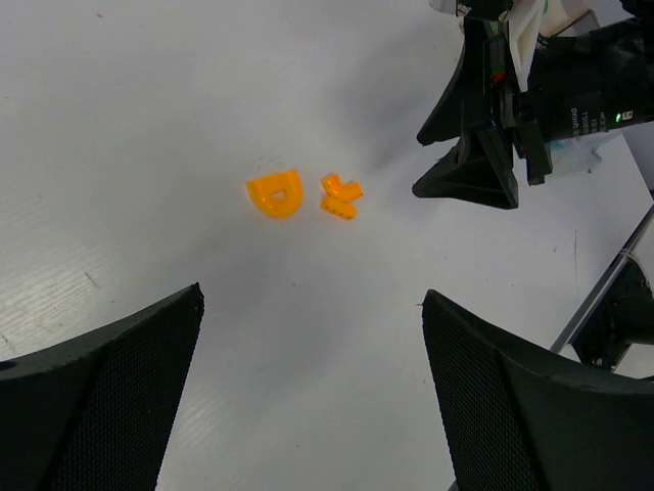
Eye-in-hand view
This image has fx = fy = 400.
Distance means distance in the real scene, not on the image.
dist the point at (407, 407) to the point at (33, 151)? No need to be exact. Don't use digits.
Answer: forty centimetres
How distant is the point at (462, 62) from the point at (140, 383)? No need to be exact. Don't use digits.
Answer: twenty-six centimetres
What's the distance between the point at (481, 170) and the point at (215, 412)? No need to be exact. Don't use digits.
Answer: twenty-eight centimetres
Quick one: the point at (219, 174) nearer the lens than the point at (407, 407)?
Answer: yes
